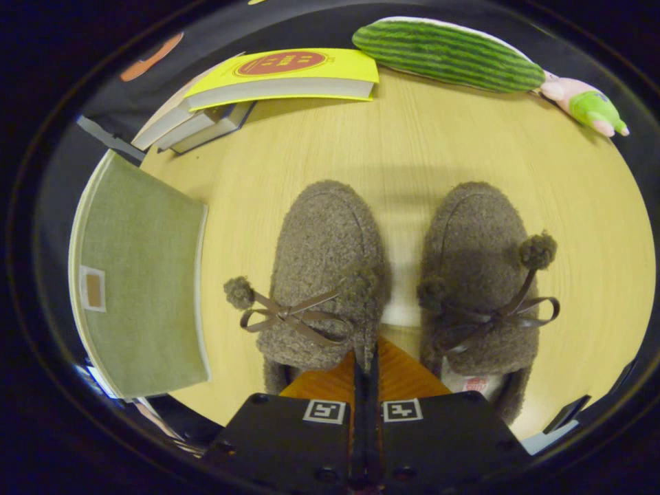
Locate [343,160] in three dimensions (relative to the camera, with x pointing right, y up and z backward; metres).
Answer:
(0.012, 0.110, -0.232)

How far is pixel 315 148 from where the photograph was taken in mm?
246

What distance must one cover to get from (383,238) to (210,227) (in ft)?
0.709

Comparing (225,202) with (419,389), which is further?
(225,202)

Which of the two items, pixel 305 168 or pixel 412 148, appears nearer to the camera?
pixel 412 148

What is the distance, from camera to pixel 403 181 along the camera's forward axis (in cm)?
20.9

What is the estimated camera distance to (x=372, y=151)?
0.739 ft

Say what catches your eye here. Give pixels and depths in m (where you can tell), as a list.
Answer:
- pale wooden table (440,157): 0.203 m
- box (137,296)
- small pink-and-green toy (584,103)
- striped green plush (447,55)

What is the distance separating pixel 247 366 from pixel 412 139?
35.1cm

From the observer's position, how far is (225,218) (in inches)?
10.23

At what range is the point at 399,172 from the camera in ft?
0.695

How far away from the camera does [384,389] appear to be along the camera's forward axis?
3.13 inches

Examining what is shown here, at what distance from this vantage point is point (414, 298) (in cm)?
18.3

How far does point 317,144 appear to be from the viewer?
24.7 cm

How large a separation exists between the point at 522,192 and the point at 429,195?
0.113m

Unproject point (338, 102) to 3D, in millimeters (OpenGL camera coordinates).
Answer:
(1, 236, -256)

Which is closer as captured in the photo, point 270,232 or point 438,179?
point 438,179

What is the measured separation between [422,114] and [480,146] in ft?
0.286
